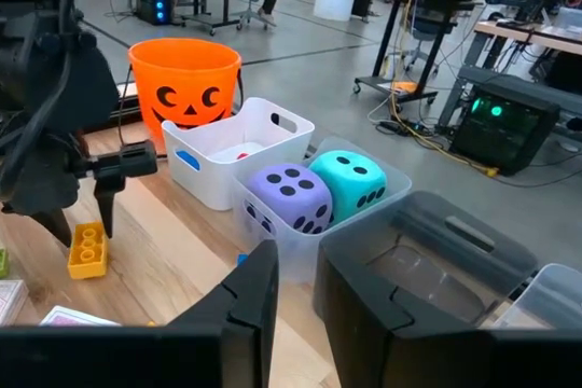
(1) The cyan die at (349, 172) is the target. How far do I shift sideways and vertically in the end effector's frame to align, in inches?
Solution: 3.5 to the right, then 2.6 down
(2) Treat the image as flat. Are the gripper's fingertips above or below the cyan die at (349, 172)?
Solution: Below.
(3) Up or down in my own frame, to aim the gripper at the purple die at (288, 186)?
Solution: down
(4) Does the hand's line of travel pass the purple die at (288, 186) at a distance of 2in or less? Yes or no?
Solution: No.
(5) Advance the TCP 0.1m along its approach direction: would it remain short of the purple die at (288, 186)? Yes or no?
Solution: Yes.
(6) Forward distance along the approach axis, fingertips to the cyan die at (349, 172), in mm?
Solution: 309
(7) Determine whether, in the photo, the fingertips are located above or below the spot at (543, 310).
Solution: Above.
